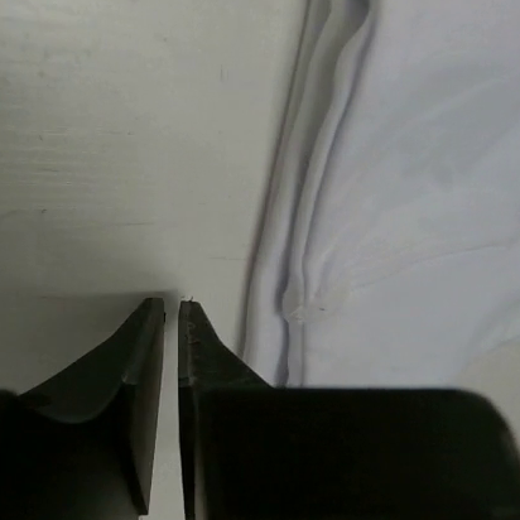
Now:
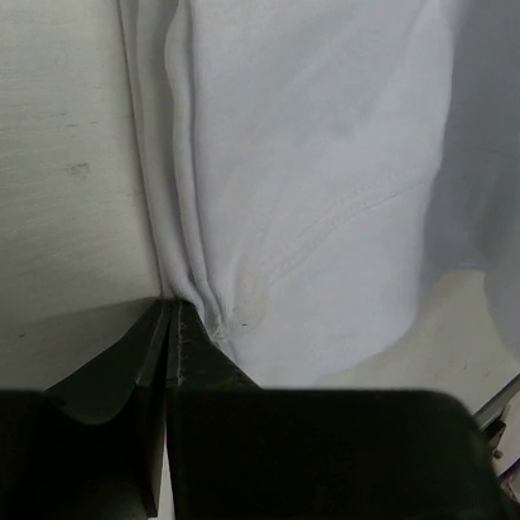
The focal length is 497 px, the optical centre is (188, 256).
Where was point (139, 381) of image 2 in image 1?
on the gripper
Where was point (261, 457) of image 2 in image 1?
on the gripper
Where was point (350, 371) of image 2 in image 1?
hidden
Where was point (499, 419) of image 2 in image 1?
out of view
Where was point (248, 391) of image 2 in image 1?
on the gripper
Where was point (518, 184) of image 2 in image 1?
out of view
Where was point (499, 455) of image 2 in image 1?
out of view
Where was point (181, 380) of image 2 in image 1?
on the gripper
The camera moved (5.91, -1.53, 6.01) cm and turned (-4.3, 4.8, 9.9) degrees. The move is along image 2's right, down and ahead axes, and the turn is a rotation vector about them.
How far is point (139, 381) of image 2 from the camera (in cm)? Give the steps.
Match in image 1: it moves with the camera, so can't triangulate
Depth by eye: about 8.6 cm
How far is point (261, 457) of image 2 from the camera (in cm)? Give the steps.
Match in image 1: it moves with the camera, so can't triangulate
Depth by eye: about 3.2 cm
